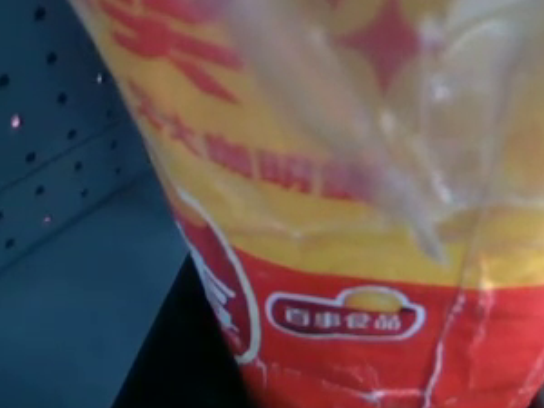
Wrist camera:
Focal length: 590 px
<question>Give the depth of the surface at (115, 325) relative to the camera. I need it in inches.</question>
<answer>14.3 in</answer>
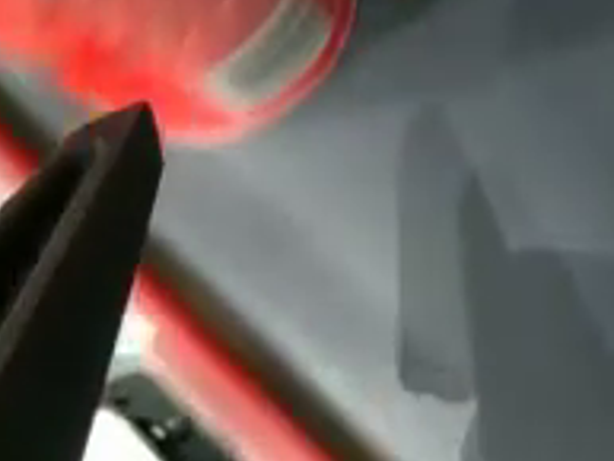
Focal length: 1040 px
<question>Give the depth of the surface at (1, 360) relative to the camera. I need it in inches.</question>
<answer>3.6 in</answer>
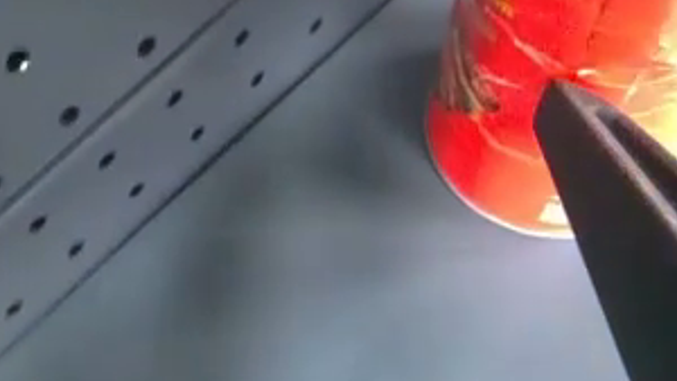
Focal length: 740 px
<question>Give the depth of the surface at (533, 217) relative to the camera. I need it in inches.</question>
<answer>8.3 in</answer>
